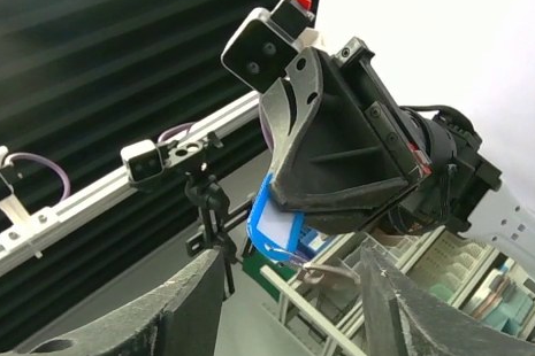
The off-center distance of the blue tag at (273, 230) from the gripper centerline is 0.8 cm left.
The blue tag at (273, 230) has a depth from the camera of 17.0 cm.
